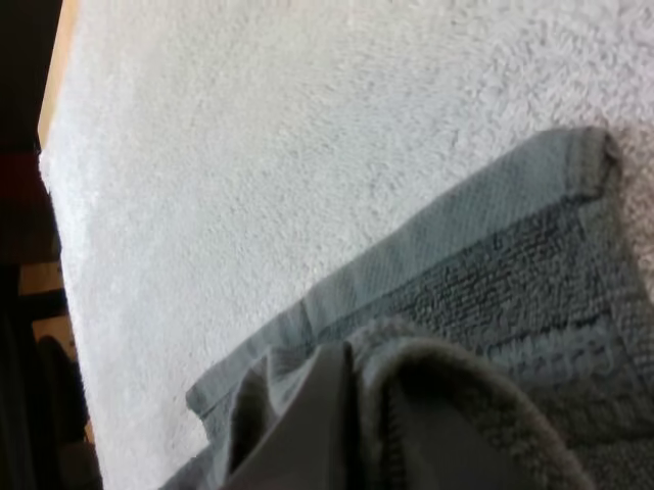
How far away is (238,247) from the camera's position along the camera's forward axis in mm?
269

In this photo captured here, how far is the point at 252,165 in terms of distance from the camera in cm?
25.0

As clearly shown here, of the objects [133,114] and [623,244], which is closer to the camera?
[623,244]

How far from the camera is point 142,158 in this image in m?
0.359

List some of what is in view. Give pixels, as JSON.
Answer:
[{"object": "towel", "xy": [511, 287]}]

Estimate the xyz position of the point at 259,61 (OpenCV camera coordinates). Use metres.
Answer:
(-0.029, -0.073, 0.237)

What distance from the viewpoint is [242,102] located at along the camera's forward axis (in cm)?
25.1

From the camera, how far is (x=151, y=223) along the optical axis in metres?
0.353

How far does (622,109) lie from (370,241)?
8.8 centimetres

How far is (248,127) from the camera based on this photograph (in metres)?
0.249

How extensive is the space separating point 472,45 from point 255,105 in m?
0.110

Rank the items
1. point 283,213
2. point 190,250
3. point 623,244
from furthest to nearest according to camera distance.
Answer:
point 190,250 > point 283,213 > point 623,244

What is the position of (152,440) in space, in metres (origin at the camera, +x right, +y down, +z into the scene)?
(-0.115, 0.118, 0.397)

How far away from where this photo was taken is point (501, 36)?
0.480 ft

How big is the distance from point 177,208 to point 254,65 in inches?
4.19

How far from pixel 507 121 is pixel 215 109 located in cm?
15.8

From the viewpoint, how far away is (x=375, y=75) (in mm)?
184

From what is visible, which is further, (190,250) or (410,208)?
(190,250)
